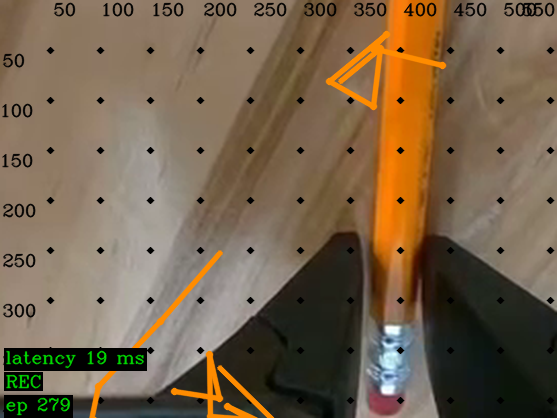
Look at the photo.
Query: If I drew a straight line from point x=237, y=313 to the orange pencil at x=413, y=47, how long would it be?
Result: 56 millimeters
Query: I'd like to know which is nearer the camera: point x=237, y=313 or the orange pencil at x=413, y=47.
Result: The orange pencil at x=413, y=47
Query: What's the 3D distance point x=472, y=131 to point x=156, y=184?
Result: 51 millimeters
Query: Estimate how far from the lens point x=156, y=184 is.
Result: 107 millimeters
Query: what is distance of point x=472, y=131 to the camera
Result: 102 millimeters
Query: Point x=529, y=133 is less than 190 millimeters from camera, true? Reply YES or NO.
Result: YES
